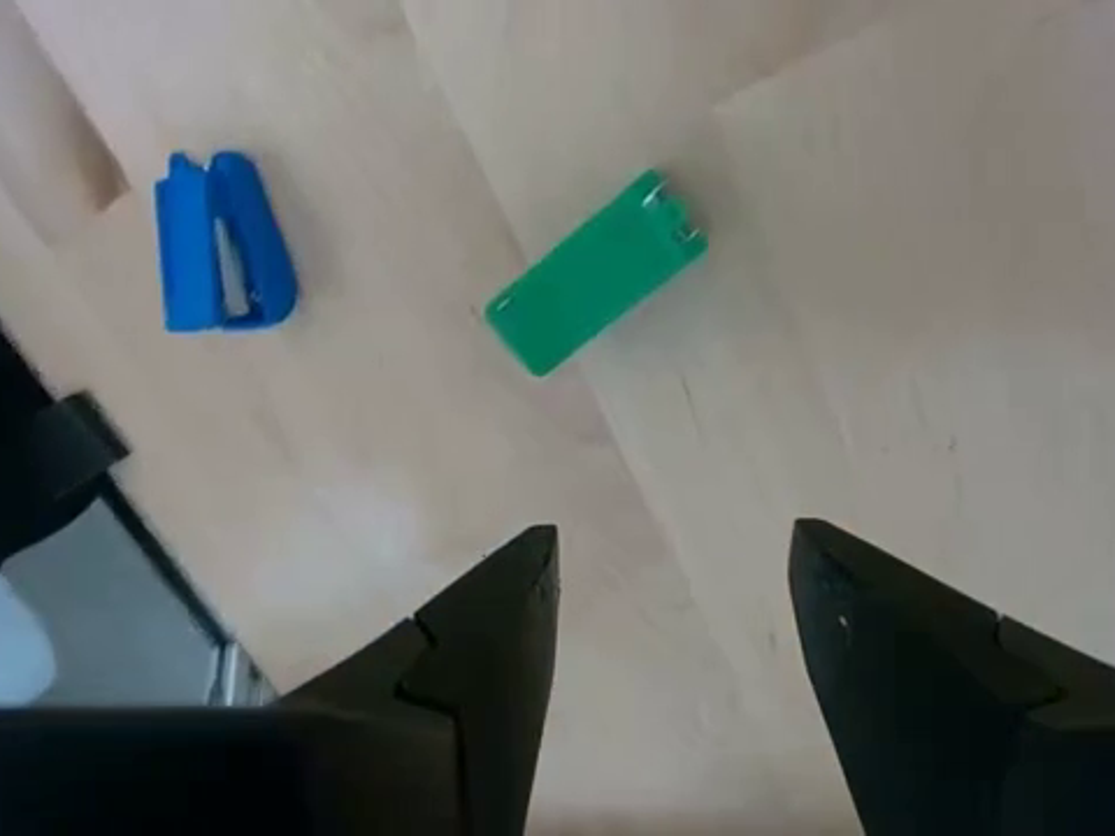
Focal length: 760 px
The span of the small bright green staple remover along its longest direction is 3.9 cm.
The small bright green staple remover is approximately 1.6 cm in width.
